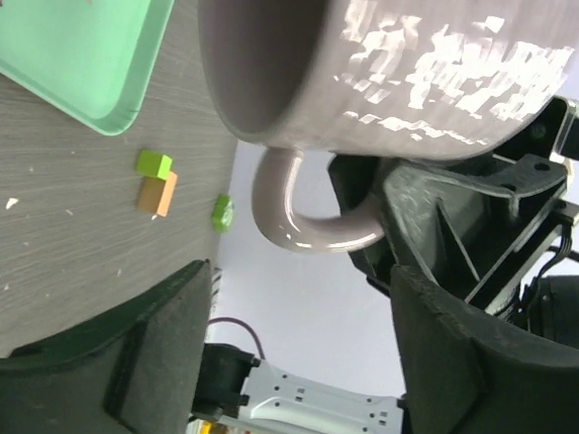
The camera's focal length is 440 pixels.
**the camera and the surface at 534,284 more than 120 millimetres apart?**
Yes.

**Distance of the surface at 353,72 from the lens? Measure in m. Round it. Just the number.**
0.10

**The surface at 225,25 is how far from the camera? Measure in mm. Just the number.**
148

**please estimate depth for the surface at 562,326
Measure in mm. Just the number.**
241

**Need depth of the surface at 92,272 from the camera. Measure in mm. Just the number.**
425

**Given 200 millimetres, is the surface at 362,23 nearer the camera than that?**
Yes.

